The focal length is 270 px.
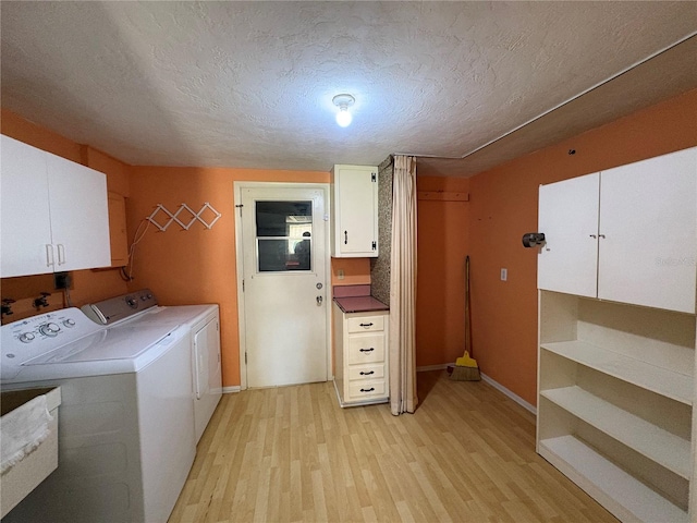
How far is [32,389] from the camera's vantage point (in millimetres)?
1197

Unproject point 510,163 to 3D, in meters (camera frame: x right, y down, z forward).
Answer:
(1.57, -0.95, 2.63)

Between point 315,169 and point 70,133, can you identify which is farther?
point 315,169

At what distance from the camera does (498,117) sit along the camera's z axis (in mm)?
1688

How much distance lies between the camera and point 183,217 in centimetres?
271

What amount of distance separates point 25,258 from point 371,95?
1866 mm

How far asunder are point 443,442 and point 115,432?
208cm

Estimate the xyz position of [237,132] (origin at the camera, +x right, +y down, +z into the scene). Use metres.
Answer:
(-0.77, -0.90, 1.89)

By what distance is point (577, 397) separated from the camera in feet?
6.13

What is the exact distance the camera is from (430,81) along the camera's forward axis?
1.31 m

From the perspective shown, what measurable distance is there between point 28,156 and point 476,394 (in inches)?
145

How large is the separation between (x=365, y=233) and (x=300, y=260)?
792 millimetres

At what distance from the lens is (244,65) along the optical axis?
118cm

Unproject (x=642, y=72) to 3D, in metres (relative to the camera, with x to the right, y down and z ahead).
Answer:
(1.37, -0.88, 1.26)

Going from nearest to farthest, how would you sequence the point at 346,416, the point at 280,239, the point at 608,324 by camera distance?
the point at 608,324 < the point at 346,416 < the point at 280,239

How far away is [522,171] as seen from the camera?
2498 mm

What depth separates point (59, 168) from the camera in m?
1.49

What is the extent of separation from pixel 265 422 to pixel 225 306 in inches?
46.4

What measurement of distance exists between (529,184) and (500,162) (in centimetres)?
42

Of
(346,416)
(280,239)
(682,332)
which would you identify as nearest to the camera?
(682,332)

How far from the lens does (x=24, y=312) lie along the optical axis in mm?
1566
